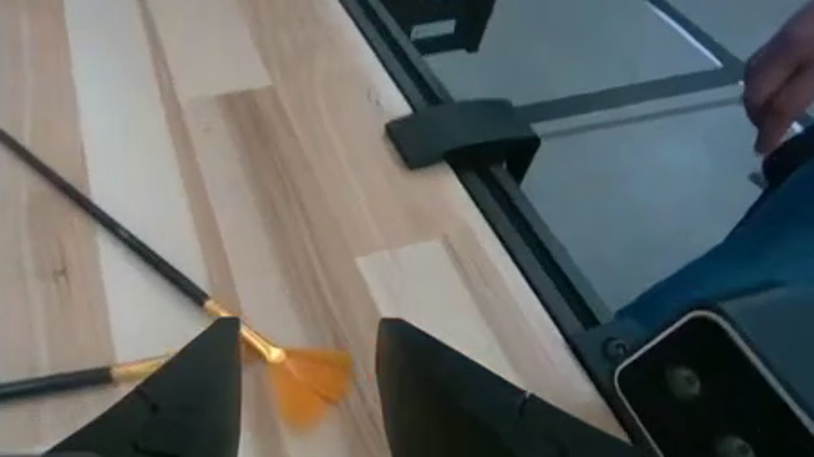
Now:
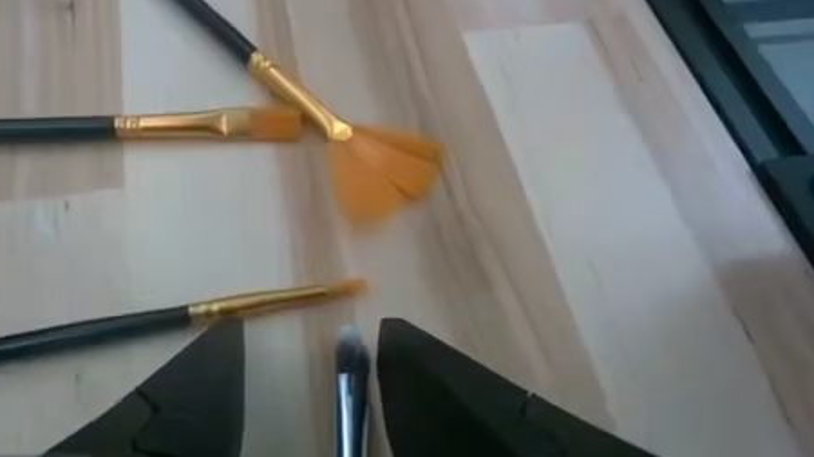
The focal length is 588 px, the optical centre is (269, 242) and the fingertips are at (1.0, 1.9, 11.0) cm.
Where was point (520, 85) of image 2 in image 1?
[400, 296]
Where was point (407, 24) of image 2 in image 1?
[315, 257]
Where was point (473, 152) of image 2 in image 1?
[373, 358]
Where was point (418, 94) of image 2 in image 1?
[329, 313]
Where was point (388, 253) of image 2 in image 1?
[321, 449]
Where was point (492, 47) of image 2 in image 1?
[378, 266]
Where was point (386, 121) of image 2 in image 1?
[308, 342]
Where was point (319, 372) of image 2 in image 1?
out of view
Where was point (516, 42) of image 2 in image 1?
[394, 260]
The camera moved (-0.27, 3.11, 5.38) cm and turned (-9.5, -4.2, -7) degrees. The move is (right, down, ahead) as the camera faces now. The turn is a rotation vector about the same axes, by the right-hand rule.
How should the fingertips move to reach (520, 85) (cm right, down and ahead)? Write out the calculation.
Same point in image 1: (400, 296)
Lens distortion: small
Without the rotation = (400, 296) rotated by (9.5, 4.2, 7) degrees = (444, 217)
Parallax in y = 217 - 85 = 132 px
Pixels from centre = 217 - 242 = -25 px
Depth = (focal length × move down - pixels from centre × move ahead) / parallax = (588 × 3.11 - (-25) × 5.38) / 132 = (1828.68 - (-134.5)) / 132 = 1963.18 / 132 = 14.9 cm
Right of the camera = (x - centre x) × depth / focal length = (520 - 269) × 14.9 / 588 = 6.4 cm
Down from the camera = (y - centre y) × depth / focal length = (85 - 242) × 14.9 / 588 = -4.0 cm
From the fingertips = (right, down, depth) - fingertips = (6.4, -4.0, 14.9) - (1.0, 1.9, 11.0) = (5.4, -5.9, 3.9) cm
Between the fingers? no
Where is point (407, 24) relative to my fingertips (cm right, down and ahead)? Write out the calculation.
Same point in image 1: (315, 257)
Lens distortion: small
Without the rotation = (315, 257) rotated by (9.5, 4.2, 7) degrees = (363, 167)
Parallax in y = 167 - 24 = 143 px
Pixels from centre = 167 - 242 = -75 px
Depth = (focal length × move down - pixels from centre × move ahead) / parallax = (588 × 3.11 - (-75) × 5.38) / 143 = (1828.68 - (-403.5)) / 143 = 2232.18 / 143 = 15.6 cm
Right of the camera = (x - centre x) × depth / focal length = (407 - 269) × 15.6 / 588 = 3.7 cm
Down from the camera = (y - centre y) × depth / focal length = (24 - 242) × 15.6 / 588 = -5.8 cm
From the fingertips = (right, down, depth) - fingertips = (3.7, -5.8, 15.6) - (1.0, 1.9, 11.0) = (2.7, -7.7, 4.6) cm
Between the fingers? no
